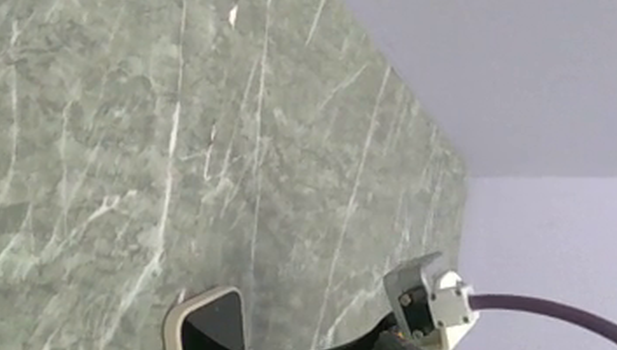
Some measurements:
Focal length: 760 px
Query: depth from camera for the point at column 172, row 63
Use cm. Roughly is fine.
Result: approx. 45 cm
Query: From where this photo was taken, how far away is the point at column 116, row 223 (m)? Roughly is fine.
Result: approx. 0.40 m
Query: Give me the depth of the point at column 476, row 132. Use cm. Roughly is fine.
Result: approx. 92 cm
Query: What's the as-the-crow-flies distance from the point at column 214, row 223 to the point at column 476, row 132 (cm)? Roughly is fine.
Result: approx. 51 cm
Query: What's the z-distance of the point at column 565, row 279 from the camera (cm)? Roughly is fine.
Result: approx. 100 cm
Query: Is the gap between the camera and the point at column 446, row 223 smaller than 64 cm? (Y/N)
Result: N
